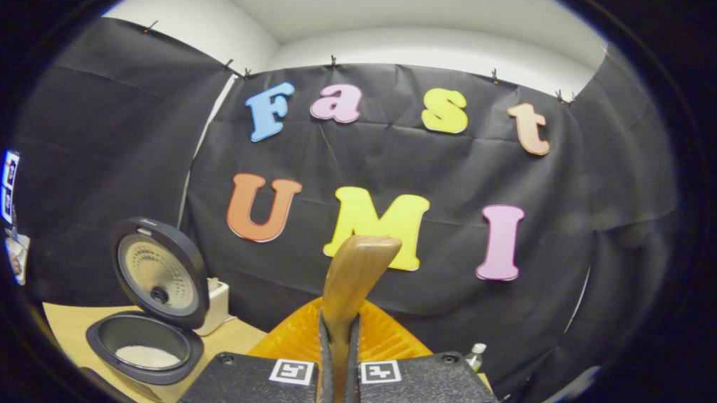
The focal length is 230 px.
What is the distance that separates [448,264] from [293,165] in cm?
73.7

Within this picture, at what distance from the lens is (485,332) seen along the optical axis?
23.49 inches

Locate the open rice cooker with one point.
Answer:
(146, 339)

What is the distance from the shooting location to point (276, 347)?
0.072 meters

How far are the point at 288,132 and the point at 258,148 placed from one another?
15.8 cm

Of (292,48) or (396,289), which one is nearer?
(396,289)

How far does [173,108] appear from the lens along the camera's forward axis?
710 mm

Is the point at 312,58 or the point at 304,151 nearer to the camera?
the point at 304,151

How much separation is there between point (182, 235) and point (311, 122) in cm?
78.5

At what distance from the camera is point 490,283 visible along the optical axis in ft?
2.148

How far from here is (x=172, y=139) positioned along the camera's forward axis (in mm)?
750

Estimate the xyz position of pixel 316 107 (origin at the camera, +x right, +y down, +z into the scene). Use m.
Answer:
(-0.175, -0.476, 0.922)

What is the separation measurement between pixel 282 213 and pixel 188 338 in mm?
641

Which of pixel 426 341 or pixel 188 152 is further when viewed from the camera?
pixel 188 152

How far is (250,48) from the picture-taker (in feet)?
4.831

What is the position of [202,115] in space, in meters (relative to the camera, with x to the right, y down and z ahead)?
(-0.780, -0.518, 0.882)

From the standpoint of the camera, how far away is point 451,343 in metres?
0.623

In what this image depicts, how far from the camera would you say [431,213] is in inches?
30.97
